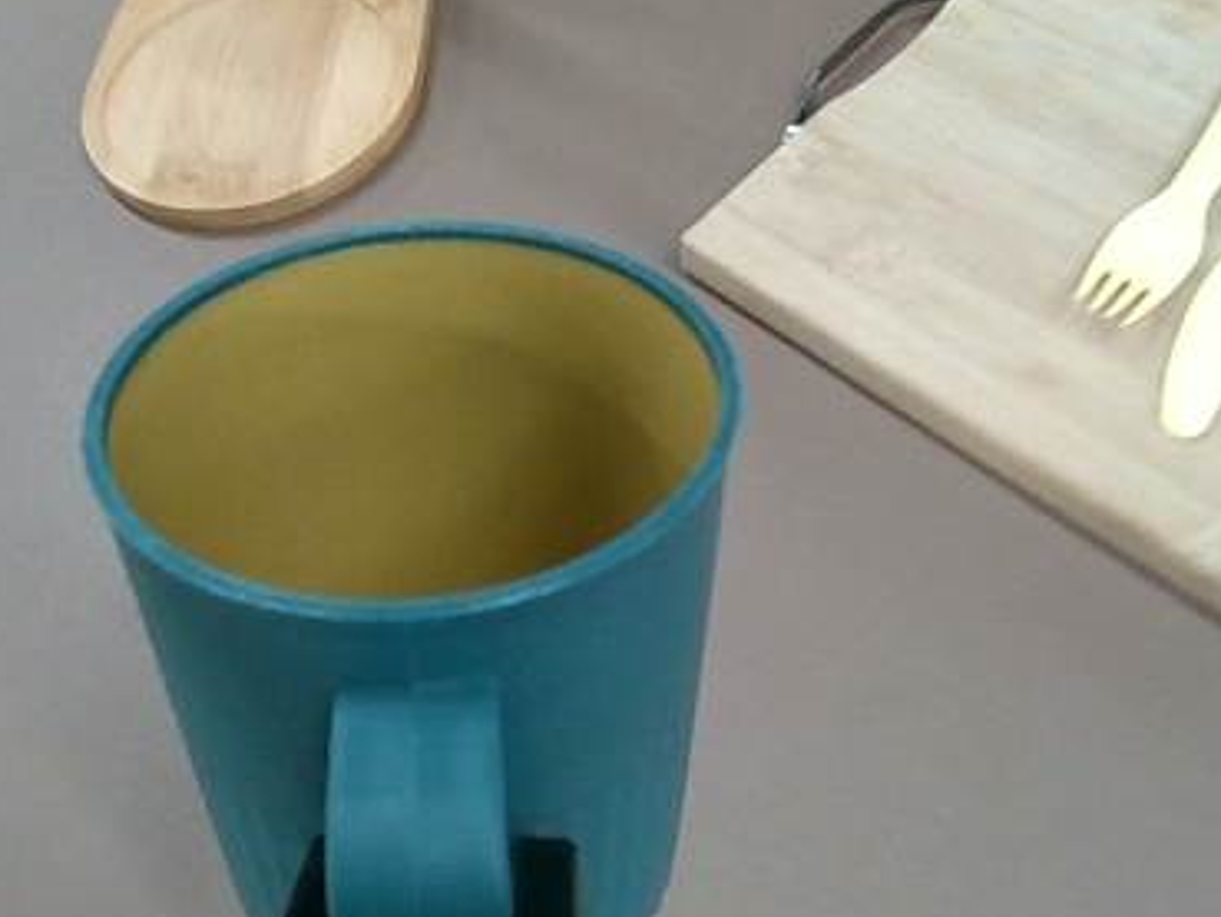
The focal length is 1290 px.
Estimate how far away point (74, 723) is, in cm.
38.7
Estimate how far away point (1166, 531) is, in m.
0.35
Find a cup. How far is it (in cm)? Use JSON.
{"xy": [402, 461], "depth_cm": 20.0}
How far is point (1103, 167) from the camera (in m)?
0.42
